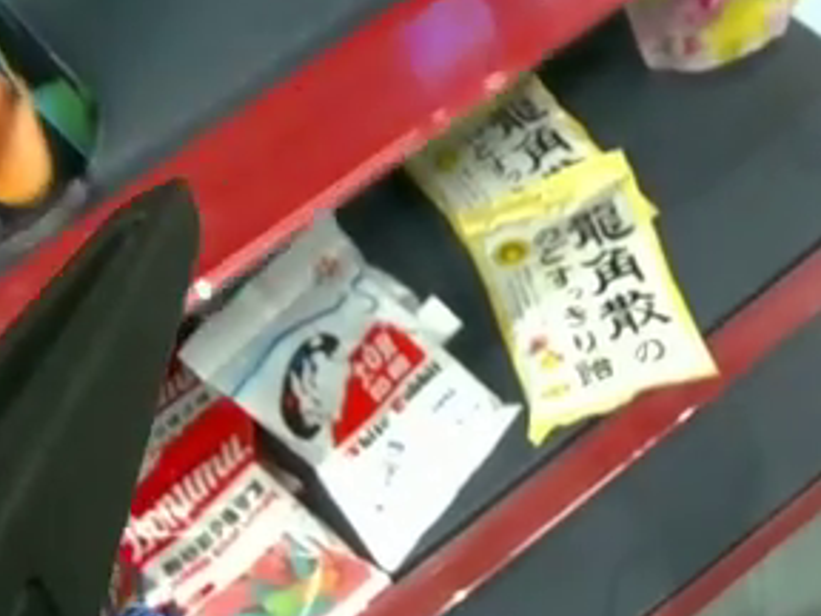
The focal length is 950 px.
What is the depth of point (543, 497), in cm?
63.6
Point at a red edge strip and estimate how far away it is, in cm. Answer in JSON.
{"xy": [434, 586], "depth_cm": 62.9}
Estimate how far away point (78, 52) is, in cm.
30.4
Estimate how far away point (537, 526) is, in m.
0.65
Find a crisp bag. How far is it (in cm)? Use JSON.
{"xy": [240, 557], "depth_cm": 61.8}
